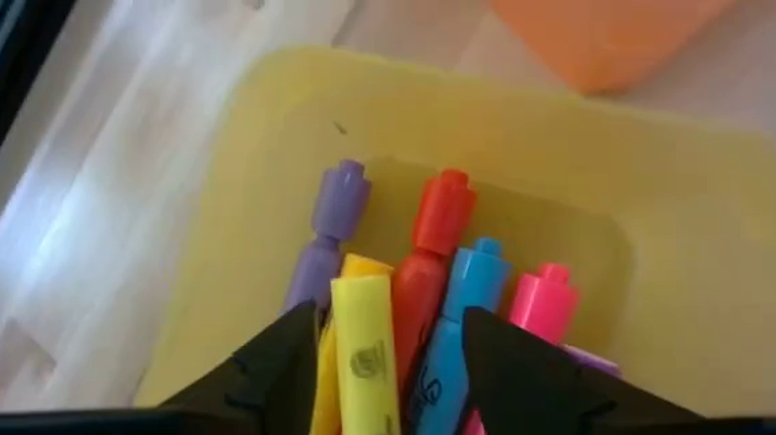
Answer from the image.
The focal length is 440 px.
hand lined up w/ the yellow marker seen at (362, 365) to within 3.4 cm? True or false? true
